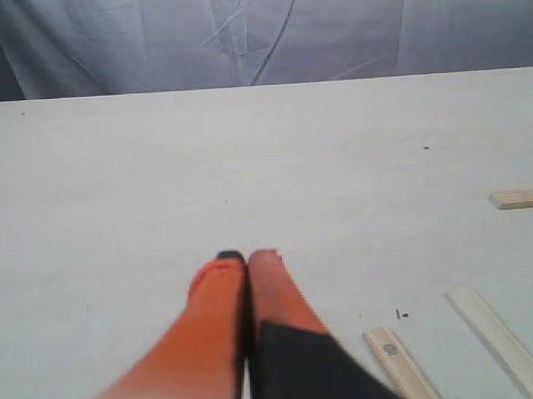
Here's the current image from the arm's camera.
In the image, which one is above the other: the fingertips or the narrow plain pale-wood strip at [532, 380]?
the fingertips
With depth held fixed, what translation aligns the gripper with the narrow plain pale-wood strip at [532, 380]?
166 millimeters right, 164 millimeters down
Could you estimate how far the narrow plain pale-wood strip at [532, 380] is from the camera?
311 millimeters
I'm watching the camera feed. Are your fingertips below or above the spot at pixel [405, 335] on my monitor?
above
